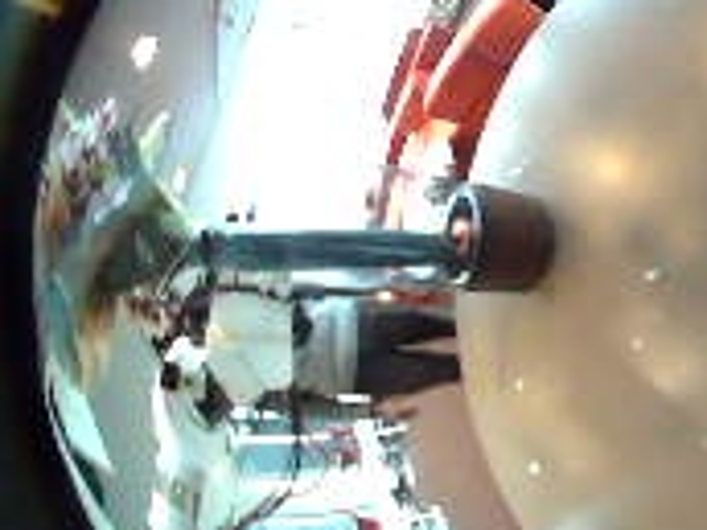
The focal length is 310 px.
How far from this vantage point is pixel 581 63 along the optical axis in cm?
25.1

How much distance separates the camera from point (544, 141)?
30.7 centimetres

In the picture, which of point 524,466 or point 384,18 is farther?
point 384,18

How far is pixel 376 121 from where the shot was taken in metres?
5.13

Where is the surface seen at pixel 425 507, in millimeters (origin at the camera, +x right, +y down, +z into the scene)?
(446, 3070, 3562)

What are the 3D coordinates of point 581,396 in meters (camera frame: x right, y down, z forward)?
(0.187, 0.128, 0.217)

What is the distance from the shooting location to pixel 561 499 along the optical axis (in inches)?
9.45

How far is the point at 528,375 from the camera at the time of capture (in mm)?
307

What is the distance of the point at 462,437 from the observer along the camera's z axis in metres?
2.25

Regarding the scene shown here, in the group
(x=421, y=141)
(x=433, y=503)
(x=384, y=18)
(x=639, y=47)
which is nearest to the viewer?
(x=639, y=47)

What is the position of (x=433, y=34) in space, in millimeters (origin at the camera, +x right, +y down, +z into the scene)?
(603, -3009, 3707)

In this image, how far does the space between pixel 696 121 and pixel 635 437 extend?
26.4 cm

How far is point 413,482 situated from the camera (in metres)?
3.96

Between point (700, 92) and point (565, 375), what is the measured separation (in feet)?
0.95

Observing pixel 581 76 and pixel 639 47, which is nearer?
pixel 639 47

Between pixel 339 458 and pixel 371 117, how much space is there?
16.603 feet

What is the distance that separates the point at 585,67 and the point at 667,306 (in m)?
0.29

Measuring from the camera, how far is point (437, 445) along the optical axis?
9.411 feet

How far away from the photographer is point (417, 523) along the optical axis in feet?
12.11

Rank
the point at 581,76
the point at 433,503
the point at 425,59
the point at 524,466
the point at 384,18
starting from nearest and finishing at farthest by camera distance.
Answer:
1. the point at 581,76
2. the point at 524,466
3. the point at 433,503
4. the point at 425,59
5. the point at 384,18

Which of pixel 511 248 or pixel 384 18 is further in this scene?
pixel 384 18

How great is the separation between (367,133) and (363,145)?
202mm

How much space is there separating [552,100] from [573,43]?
0.276ft
